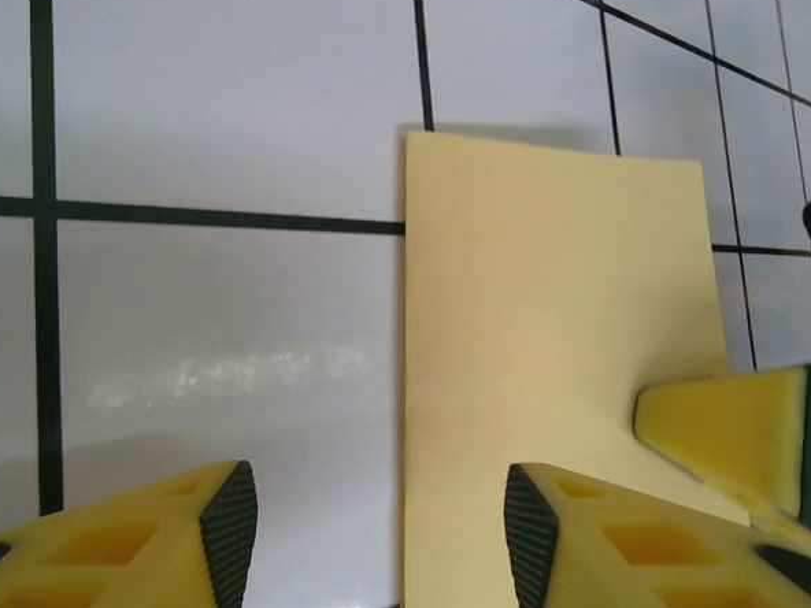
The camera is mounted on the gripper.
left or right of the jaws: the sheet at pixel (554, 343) Right, as far as I can tell.
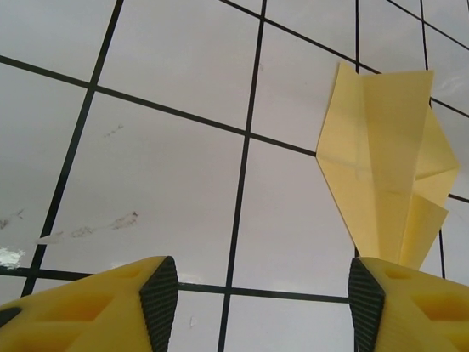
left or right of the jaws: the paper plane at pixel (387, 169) Right, as far as I can tell.
